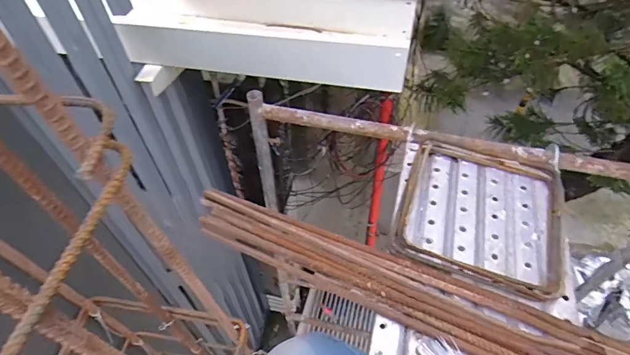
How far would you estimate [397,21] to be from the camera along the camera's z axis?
1.315 meters

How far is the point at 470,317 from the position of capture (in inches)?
30.09

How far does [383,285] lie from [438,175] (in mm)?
336

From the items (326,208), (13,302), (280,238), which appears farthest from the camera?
(326,208)

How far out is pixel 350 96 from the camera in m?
2.111

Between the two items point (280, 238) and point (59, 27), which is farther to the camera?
point (59, 27)

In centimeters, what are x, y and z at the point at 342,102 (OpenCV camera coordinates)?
(14.8, -39.8, 214.7)

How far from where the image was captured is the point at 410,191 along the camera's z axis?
96.1 centimetres

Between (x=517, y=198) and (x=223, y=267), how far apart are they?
198.3 cm

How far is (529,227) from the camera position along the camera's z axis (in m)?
0.909

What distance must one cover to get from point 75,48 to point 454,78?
1.957 metres

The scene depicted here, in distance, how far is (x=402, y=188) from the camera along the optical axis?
97.5 cm

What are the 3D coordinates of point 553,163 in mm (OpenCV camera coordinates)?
(590, -34, 1007)

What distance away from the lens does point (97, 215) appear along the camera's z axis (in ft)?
1.091

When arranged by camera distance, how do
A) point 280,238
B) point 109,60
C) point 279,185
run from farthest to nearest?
point 279,185 → point 109,60 → point 280,238

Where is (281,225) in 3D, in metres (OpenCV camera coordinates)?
(-0.074, 0.107, 0.900)

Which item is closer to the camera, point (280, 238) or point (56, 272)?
point (56, 272)

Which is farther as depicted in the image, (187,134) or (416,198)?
(187,134)

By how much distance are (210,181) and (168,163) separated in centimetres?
42.0

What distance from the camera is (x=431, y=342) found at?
751mm

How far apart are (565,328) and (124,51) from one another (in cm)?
132.5

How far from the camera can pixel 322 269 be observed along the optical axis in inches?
32.46

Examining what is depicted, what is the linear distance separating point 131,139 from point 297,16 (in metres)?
0.716
